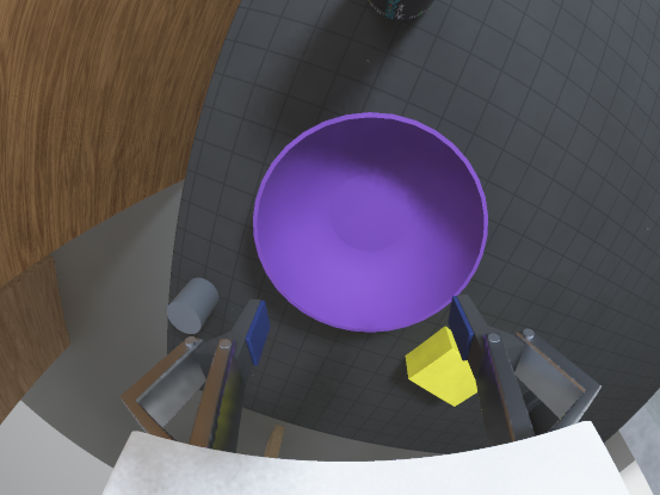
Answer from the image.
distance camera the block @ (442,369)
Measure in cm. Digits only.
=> 27.5
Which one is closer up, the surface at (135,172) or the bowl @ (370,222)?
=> bowl @ (370,222)
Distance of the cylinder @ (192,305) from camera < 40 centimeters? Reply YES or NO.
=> YES
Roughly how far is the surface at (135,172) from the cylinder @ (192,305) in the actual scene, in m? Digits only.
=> 0.591
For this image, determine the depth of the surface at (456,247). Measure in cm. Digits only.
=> 22.8
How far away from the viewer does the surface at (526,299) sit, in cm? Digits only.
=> 27.5
